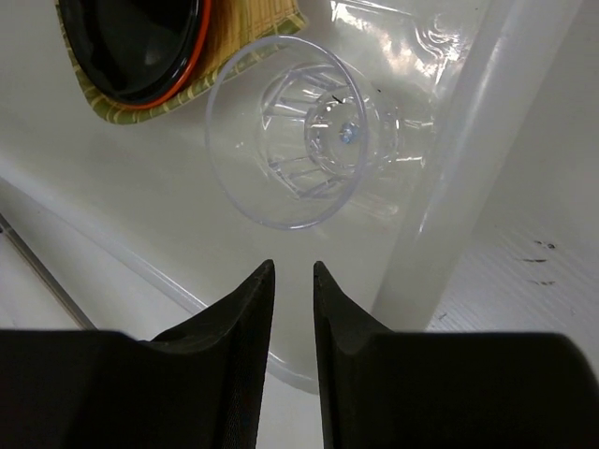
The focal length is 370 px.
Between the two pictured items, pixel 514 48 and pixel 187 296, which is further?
pixel 187 296

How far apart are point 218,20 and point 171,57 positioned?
3.9 cm

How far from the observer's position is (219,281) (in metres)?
0.329

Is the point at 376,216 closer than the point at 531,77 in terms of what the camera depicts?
No

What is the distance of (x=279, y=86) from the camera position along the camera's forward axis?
0.250m

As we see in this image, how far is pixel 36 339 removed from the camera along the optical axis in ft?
0.111

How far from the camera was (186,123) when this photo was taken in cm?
30.1

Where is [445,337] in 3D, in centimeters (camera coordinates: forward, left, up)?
(3.4, -1.3, -1.1)

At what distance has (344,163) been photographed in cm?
24.2

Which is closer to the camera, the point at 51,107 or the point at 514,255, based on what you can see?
the point at 514,255

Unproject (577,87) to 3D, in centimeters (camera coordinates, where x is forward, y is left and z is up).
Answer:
(17.8, -13.2, 6.6)

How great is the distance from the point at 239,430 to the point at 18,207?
0.533m

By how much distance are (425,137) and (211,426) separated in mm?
192

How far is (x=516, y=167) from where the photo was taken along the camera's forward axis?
0.654 feet

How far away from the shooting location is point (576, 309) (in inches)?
7.96

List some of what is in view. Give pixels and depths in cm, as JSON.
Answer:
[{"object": "cup", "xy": [299, 130], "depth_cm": 25.2}]

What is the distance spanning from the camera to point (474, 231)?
0.715 ft

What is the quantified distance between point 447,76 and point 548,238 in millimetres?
105
